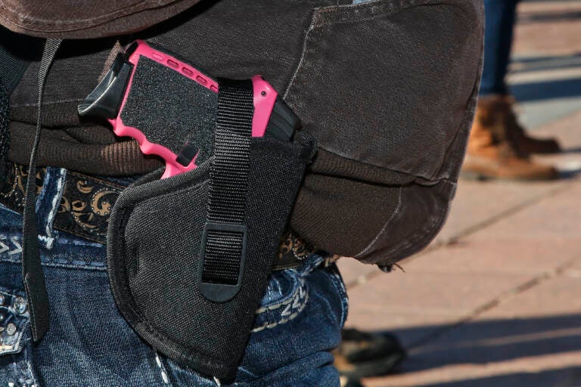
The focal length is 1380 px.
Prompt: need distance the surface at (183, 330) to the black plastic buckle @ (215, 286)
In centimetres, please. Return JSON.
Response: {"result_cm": 3.6}

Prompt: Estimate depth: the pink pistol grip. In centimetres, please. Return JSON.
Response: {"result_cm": 84.4}

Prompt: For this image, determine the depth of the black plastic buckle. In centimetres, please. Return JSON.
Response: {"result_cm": 84.9}

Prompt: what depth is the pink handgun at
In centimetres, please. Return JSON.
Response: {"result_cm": 84.5}

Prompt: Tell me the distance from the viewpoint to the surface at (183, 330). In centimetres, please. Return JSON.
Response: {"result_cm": 85.6}

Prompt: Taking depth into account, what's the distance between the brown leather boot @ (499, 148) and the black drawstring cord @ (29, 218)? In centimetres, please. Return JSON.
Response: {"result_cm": 205.5}

